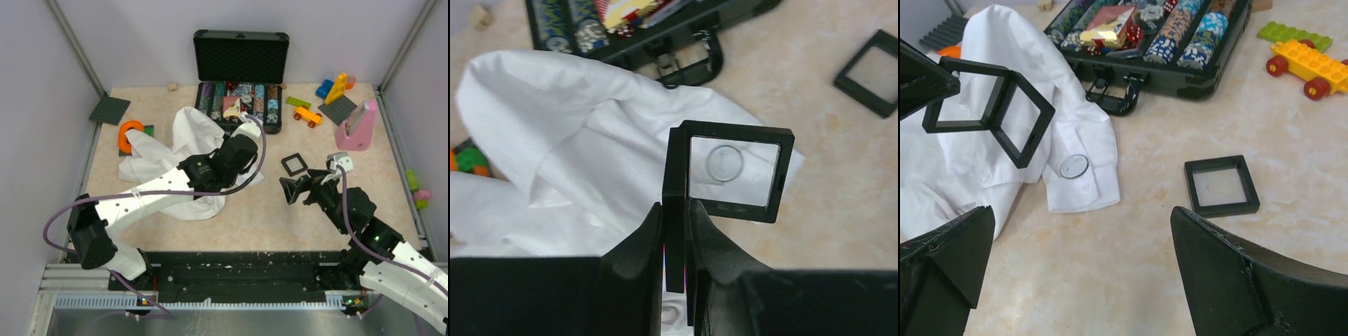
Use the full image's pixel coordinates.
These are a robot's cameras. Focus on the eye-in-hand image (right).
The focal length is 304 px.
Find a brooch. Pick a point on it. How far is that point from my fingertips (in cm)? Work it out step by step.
Where the fingertips would meet: pixel (1079, 211), depth ≈ 14.9 cm
Brooch: pixel (1074, 166), depth ≈ 43.3 cm
Ahead = object depth − fingertip depth = 43.3 − 14.9 = 28.4 cm
Right of the fingertips ≈ -1.5 cm
Down from the fingertips ≈ -2.5 cm
Distance = √(ahead² + right² + down²) = √(28.4² + (-1.5)² + (-2.5)²) = 28.5 cm
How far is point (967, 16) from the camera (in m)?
0.83
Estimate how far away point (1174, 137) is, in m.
0.43
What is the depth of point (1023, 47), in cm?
49.4
